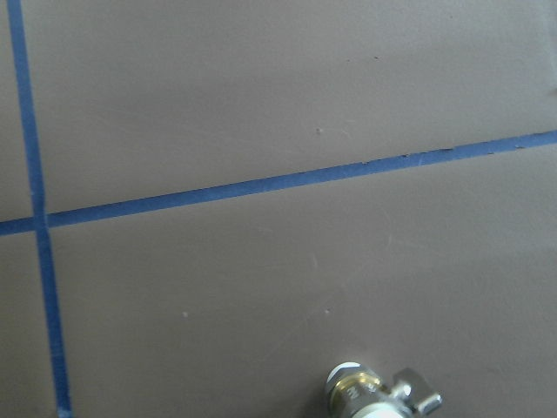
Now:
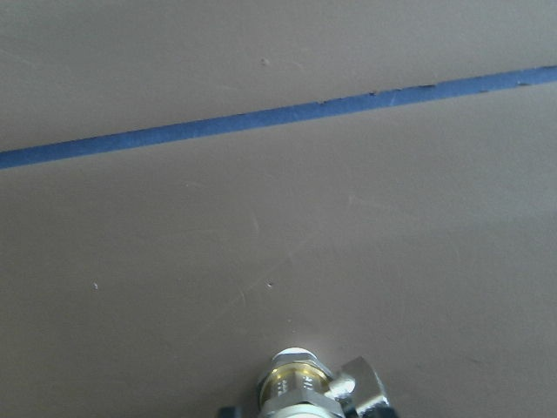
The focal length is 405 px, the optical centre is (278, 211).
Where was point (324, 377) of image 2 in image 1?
[380, 384]
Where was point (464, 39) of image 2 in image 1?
[474, 113]
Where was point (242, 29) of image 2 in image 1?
[300, 105]
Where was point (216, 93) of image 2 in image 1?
[281, 156]
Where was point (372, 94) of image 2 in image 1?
[404, 156]
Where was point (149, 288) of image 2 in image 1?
[228, 315]
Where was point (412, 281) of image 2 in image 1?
[441, 305]
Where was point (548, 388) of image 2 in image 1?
[551, 390]
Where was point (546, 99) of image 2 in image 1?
[538, 159]
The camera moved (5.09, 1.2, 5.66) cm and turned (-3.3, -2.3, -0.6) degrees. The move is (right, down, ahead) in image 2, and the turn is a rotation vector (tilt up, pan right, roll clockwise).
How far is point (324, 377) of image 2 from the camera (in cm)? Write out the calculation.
Same point in image 1: (380, 384)
Lens distortion: small
Corrected for the turn = (380, 384) rotated by (3.3, 2.3, 0.6) degrees = (393, 360)
Parallax in x = 393 - 324 = 69 px
Pixels from centre = 393 - 278 = 115 px
Depth = (focal length · move right - pixels from centre · move ahead) / parallax = (405 · 5.09 - 115 · 5.66) / 69 = (2061.45 - 650.9) / 69 = 1410.55 / 69 = 20.4 cm
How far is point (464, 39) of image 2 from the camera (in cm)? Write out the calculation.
Same point in image 1: (474, 113)
Lens distortion: small
Corrected for the turn = (474, 113) rotated by (3.3, 2.3, 0.6) degrees = (499, 88)
Parallax in y = 88 - 39 = 49 px
Pixels from centre = 88 - 211 = -123 px
Depth = (focal length · move down - pixels from centre · move ahead) / parallax = (405 · 1.2 - (-123) · 5.66) / 49 = (486 - (-696.18)) / 49 = 1182.18 / 49 = 24.1 cm
